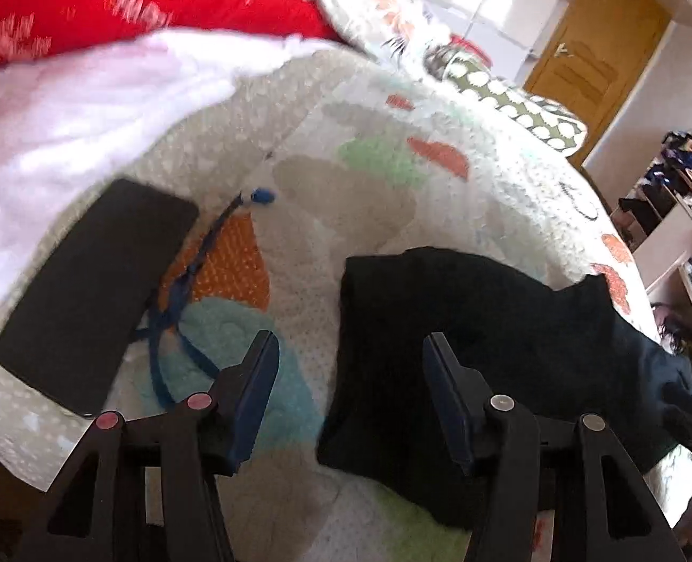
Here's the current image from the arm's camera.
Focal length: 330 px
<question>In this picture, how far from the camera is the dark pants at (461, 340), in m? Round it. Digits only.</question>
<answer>0.19</answer>
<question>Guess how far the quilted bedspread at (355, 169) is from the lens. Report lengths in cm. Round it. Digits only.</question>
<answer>30</answer>
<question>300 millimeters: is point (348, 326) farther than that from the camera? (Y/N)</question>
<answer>N</answer>
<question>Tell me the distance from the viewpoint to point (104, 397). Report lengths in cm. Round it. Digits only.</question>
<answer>12</answer>
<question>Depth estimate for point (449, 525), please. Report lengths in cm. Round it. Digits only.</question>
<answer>14</answer>
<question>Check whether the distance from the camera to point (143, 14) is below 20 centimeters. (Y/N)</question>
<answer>N</answer>
